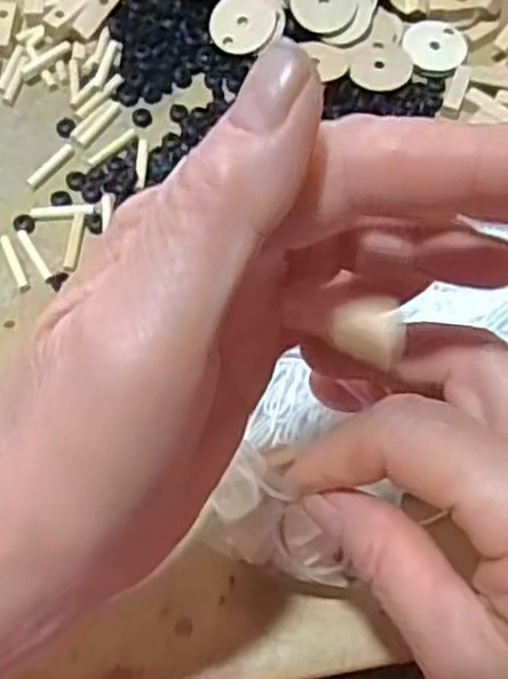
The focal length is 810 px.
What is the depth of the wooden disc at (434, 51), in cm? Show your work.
Edges: (401, 47), (468, 47)
Actual size ≈ 3.6 cm
Size in the image = 468 - 401 = 67 px
Depth = focal length · actual size / size in the image = 810 · 3.6 / 67 = 43.5 cm
